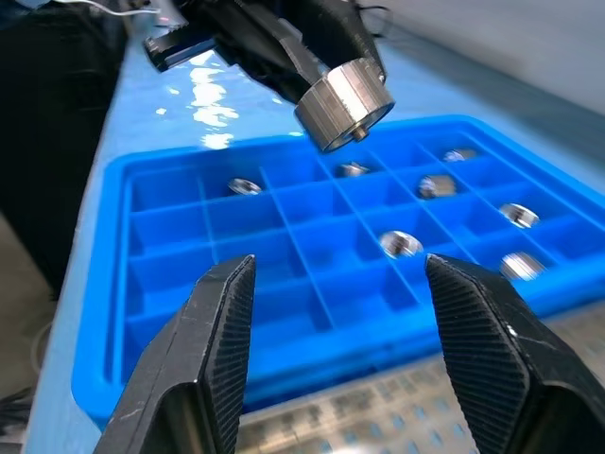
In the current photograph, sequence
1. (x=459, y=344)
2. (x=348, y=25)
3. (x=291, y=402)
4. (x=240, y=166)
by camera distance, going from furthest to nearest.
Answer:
(x=240, y=166)
(x=291, y=402)
(x=348, y=25)
(x=459, y=344)

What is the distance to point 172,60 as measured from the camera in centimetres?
15.7

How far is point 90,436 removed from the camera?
7.53 inches

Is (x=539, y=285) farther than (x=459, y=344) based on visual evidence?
Yes

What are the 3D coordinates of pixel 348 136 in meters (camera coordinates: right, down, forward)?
(0.017, -0.031, 0.126)

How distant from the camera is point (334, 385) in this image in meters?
0.181

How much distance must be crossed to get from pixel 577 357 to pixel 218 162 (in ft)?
0.956

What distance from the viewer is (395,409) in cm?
20.8

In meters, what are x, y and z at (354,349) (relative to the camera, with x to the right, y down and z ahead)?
(0.026, 0.056, 0.173)

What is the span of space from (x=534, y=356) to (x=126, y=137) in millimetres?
495

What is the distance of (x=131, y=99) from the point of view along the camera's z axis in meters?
0.560

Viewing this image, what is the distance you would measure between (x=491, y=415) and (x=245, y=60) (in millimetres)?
141

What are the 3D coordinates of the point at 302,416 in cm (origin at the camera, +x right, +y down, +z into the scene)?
(0.2, 9.3, 18.5)

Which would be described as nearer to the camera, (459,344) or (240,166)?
(459,344)

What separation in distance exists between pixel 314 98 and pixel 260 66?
33 millimetres

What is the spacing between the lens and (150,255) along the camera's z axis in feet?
0.782

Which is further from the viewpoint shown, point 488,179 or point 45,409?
point 488,179

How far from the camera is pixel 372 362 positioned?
18.3 cm

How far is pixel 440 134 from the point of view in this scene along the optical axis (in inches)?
14.82

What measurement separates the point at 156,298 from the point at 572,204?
0.318 m

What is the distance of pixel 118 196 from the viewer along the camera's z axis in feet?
0.884

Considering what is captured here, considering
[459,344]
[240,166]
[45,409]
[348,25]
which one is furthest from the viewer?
[240,166]

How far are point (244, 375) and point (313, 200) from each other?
0.770ft
